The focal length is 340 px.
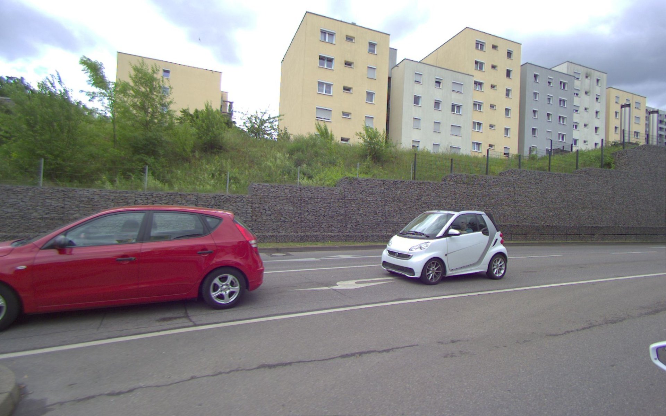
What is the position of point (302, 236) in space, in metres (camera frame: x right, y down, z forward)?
(-1.31, 1.03, 13.77)

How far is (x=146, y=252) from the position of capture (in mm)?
4554

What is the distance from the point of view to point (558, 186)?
65.4 ft

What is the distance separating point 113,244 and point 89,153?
36.3ft

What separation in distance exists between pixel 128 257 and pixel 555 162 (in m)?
24.7

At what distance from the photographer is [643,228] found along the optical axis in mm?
21627

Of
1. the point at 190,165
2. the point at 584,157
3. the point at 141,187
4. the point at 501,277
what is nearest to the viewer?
the point at 501,277

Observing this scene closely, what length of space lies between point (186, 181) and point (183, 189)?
2.31 meters

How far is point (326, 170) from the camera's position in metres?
17.2

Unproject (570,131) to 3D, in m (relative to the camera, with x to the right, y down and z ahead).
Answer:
(38.29, -12.35, 55.74)

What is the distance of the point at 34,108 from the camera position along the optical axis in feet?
39.5

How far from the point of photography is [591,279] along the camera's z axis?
25.0 ft

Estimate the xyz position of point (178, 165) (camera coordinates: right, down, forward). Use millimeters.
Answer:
(-7206, -1962, 15616)

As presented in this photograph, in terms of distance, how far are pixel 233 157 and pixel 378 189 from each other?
24.4 feet

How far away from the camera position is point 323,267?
26.9 ft

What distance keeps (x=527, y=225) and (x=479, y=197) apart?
3.26 meters

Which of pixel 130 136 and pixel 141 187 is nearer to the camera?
pixel 141 187

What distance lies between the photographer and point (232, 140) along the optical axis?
737 inches

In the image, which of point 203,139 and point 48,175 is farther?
point 203,139

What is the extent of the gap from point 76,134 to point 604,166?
27983 millimetres

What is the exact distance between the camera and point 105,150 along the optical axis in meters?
13.2

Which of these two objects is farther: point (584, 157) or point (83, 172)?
point (584, 157)

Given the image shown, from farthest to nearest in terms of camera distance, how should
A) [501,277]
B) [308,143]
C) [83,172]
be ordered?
1. [308,143]
2. [83,172]
3. [501,277]
